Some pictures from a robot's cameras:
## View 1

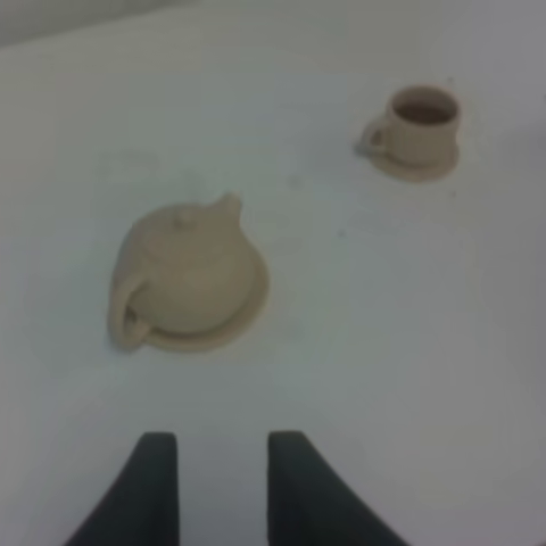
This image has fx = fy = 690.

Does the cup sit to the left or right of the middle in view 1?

right

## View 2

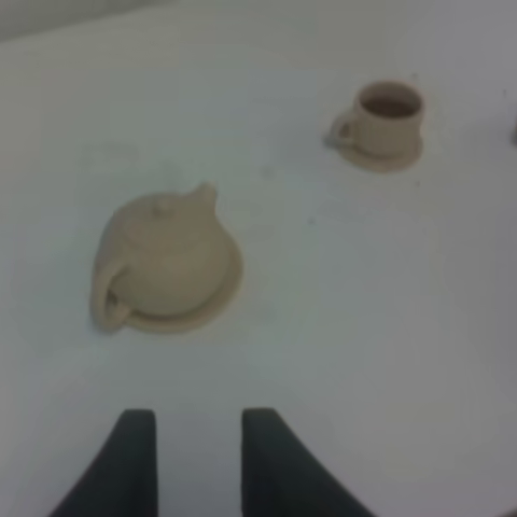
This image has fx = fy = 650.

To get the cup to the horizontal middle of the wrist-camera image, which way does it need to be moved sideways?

left

